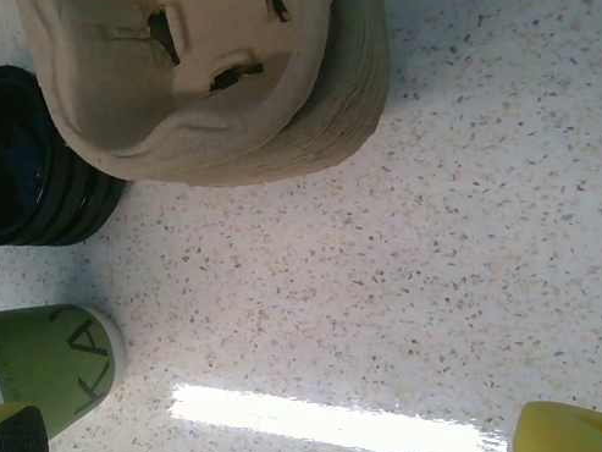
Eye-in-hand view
How far away does the speckled tabletop at <390, 257> sit from the point where this was shot (mm)? Answer: Approx. 231 millimetres.
Estimate the camera's range to pixel <172, 312>. Measure in mm. Answer: Approx. 268 millimetres.
How far off is pixel <126, 72> from whoever took this picture (mm)? Answer: Approx. 167 millimetres.
What is the depth value of pixel <15, 371> (mm)? Answer: Approx. 196 millimetres.
Pixel <511, 323> and the speckled tabletop at <390, 257>: distance (mm)? Answer: Approx. 60 millimetres.
Range to pixel <492, 81> (mm)? Answer: Approx. 215 millimetres.
I want to know how far pixel <511, 323> is from the camera. Measure in mm. Answer: Approx. 216 millimetres.
Any idea how far pixel <126, 72> is from pixel <492, 81> (mm)? Answer: Approx. 153 millimetres.
